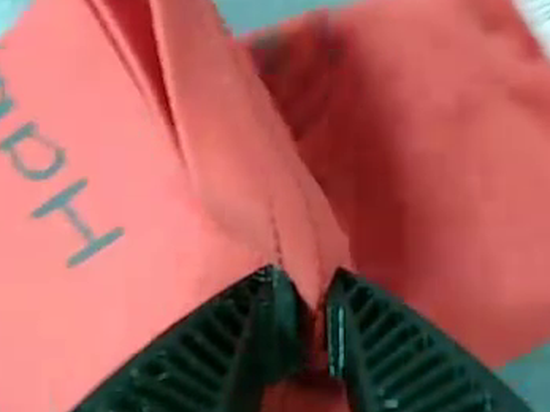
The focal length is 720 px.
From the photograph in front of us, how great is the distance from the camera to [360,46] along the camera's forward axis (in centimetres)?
19.5

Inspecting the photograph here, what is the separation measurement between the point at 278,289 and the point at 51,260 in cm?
5.3

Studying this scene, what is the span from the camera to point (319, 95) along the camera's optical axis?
0.194m

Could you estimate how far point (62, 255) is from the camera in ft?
0.499

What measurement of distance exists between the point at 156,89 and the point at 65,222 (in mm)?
37

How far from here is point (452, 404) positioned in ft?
0.304

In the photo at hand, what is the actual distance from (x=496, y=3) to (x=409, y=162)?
0.049m

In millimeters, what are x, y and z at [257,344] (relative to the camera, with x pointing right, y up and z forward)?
(-3, -22, 116)

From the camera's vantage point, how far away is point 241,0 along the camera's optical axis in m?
0.197

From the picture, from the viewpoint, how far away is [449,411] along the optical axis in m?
0.090

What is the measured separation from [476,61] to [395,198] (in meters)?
0.044

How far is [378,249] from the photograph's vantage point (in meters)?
0.185

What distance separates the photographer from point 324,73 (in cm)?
19.5

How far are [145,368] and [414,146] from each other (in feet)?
0.362

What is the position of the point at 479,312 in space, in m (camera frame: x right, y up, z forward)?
(0.052, -0.027, 0.181)

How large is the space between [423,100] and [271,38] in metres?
0.045

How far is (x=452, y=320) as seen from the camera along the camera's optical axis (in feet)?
0.592

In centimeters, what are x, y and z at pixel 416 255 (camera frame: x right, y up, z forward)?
(3.6, -1.3, 18.3)
